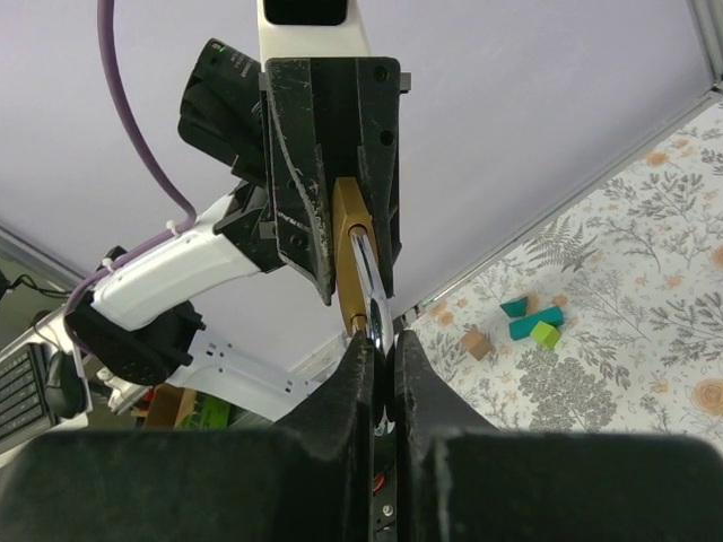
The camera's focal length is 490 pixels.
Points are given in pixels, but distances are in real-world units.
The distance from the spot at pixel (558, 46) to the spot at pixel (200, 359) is 66.9 cm.
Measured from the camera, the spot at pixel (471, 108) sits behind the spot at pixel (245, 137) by 42.3 cm.
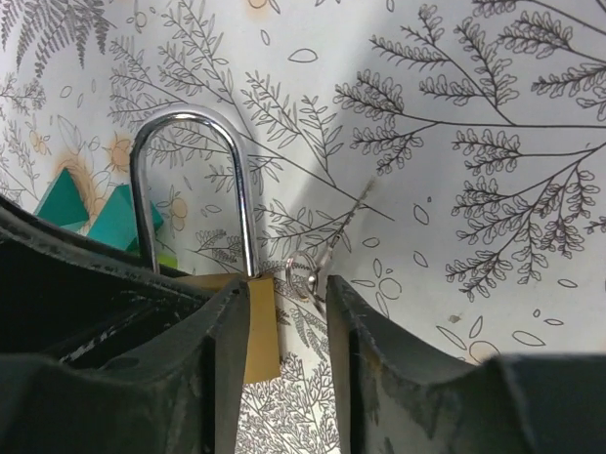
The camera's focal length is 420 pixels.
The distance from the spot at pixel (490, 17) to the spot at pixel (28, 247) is 14.3 cm.
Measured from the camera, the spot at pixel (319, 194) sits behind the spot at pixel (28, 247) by 4.6 cm.
